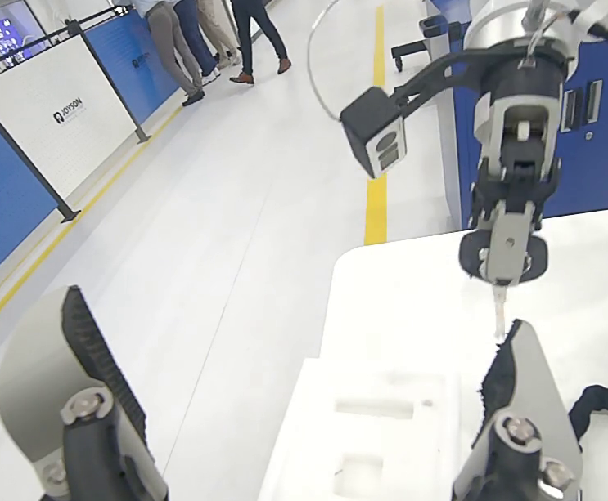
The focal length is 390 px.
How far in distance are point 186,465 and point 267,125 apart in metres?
2.766

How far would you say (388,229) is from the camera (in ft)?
5.893

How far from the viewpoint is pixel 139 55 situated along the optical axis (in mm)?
4385

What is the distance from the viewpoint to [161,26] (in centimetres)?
413.8

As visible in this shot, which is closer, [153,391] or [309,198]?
[153,391]

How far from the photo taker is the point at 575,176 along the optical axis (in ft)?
3.754

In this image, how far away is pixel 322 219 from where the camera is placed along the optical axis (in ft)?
6.621

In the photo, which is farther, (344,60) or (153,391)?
(344,60)

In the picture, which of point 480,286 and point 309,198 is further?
point 309,198

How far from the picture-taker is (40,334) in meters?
0.090

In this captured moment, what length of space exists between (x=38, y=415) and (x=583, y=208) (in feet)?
4.760

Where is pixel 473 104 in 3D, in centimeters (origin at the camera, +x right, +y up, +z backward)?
(44.8, 38.6, -107.3)

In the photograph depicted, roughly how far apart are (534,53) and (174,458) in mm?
1370

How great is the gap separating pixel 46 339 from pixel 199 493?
124.8cm

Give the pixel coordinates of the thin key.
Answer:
(498, 310)

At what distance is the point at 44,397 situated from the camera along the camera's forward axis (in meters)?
0.082

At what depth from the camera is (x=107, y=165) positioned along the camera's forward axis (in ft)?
12.745

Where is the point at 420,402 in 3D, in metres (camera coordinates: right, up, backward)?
(0.136, -0.177, -0.438)
